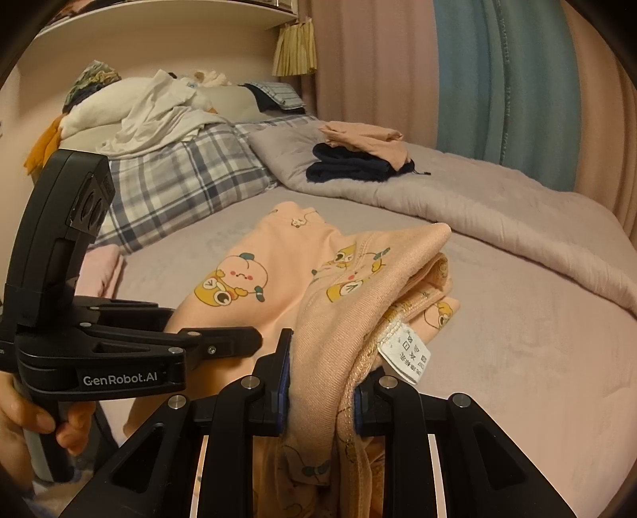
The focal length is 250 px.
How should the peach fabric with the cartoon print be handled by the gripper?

It should be held firmly but gently, so that the soft fabric neither slips nor is pulled out of shape.

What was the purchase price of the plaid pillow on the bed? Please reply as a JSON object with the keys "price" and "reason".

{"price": null, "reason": "The purchase price cannot be determined from the photo."}

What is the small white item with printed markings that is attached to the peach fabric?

It is a care label sewn onto the fabric.

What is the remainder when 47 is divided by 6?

The remainder is 5.

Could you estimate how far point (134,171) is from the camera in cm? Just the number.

48.5

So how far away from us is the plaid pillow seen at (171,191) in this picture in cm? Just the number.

55.1

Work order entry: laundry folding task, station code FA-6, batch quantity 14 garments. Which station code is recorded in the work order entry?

FA-6

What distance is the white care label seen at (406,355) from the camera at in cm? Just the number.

10.1

